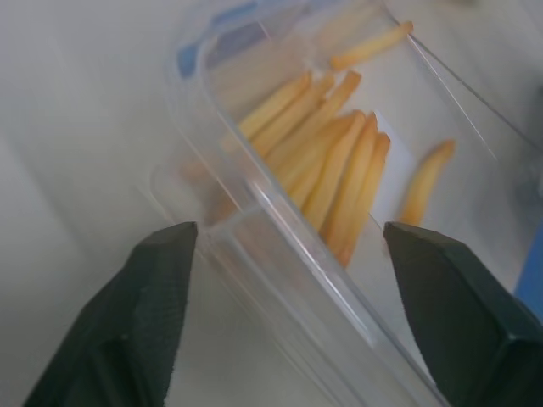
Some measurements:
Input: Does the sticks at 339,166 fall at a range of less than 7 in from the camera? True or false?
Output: True.
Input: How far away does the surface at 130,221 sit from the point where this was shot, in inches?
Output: Around 4.1 in.
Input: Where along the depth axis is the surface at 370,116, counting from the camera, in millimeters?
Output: Around 159 mm.
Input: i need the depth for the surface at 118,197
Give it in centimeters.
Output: Around 10.6 cm.
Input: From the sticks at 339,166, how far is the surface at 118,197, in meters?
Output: Around 0.084 m.
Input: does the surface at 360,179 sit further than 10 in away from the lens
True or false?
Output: False.
